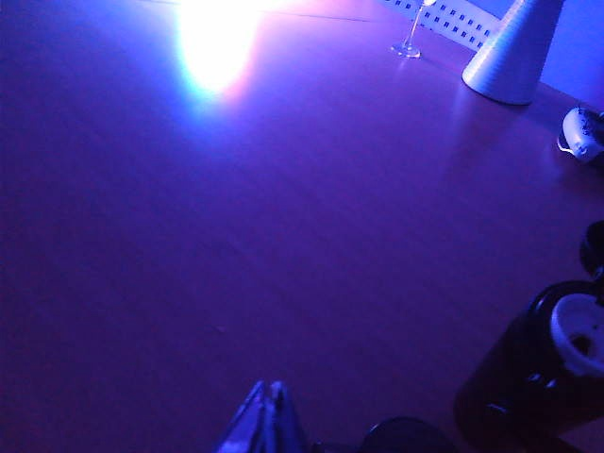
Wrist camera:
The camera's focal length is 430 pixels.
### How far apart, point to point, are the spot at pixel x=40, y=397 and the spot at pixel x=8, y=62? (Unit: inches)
~23.5 in

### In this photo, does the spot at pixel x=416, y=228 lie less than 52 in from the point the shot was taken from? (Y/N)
Y

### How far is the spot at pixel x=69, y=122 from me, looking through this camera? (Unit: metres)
~0.620 m

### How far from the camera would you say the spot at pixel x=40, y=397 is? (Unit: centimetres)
~35.7 cm

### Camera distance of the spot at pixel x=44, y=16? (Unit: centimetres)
~83.1 cm

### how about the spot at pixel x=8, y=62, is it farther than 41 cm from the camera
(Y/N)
Y

